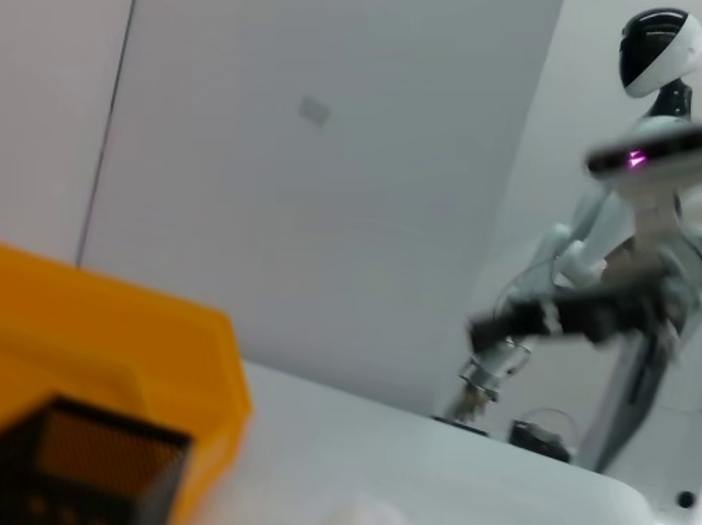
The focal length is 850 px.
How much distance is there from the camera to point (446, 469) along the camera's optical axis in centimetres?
72.2

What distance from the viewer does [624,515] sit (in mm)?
729

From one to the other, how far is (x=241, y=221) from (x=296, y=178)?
0.072 metres

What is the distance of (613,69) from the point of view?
2.362 meters

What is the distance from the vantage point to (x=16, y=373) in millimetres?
451

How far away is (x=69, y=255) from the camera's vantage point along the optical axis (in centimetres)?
86.7

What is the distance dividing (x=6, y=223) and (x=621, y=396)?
1.679 meters

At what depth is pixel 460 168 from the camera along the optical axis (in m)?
0.835

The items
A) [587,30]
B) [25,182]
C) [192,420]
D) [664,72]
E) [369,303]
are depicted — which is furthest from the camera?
[587,30]

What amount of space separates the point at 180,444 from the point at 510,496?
0.392 meters

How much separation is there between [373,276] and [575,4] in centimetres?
174.6

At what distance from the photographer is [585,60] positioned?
7.763ft

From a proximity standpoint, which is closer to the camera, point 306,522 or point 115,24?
point 306,522

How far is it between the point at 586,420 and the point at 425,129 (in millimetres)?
1700

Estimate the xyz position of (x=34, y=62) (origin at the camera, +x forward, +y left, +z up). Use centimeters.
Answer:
(69.6, 25.4, 16.1)

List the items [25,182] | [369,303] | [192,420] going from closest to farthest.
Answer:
[192,420], [25,182], [369,303]

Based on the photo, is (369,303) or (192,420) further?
(369,303)

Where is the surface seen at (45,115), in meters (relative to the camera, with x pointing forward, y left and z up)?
(0.737, 0.260, 0.126)

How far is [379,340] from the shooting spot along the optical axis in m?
0.872

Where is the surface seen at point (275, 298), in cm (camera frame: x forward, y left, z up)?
(87.5, 7.8, -3.7)

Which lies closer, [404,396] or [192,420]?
[192,420]

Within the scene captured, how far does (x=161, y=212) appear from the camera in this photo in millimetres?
871

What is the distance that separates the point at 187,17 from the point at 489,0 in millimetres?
289
